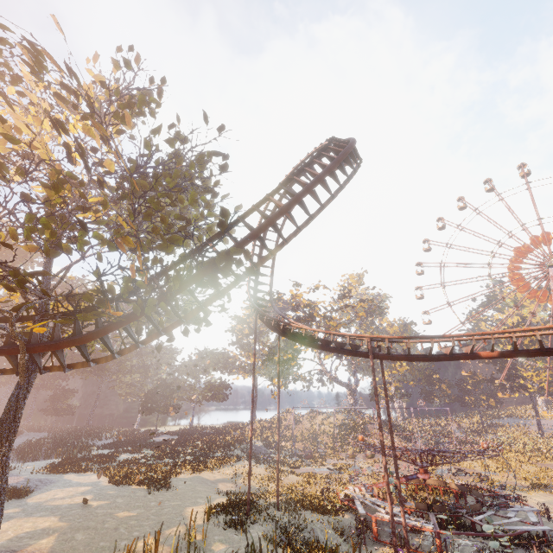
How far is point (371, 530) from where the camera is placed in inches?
641

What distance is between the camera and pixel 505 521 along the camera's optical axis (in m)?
14.6

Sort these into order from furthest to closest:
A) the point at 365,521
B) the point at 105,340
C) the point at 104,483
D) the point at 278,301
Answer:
1. the point at 278,301
2. the point at 104,483
3. the point at 365,521
4. the point at 105,340

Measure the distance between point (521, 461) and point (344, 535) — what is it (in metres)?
30.8

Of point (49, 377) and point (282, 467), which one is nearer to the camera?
point (282, 467)

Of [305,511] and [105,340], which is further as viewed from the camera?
[305,511]

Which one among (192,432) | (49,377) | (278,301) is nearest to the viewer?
(278,301)

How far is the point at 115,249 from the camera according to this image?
844cm

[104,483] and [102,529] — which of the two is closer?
[102,529]

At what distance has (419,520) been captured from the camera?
1488 centimetres

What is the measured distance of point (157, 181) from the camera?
10.6 meters

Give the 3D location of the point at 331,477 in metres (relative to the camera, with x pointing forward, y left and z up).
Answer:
(27.00, -5.36, -19.62)

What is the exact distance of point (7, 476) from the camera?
30.7 feet

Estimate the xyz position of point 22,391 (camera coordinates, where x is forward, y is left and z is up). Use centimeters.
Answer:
(1005, 921, -419)

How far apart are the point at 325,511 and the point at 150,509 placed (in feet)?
33.6

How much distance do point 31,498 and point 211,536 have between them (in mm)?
13190

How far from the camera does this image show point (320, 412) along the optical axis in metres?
54.2

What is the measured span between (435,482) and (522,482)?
37.4ft

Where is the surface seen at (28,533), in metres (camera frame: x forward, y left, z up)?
(12.91, 11.56, -12.01)

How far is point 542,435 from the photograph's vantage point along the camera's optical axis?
49531mm

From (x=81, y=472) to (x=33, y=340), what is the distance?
21629mm

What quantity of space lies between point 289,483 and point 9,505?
1851 centimetres

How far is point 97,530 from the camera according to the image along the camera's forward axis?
1339cm
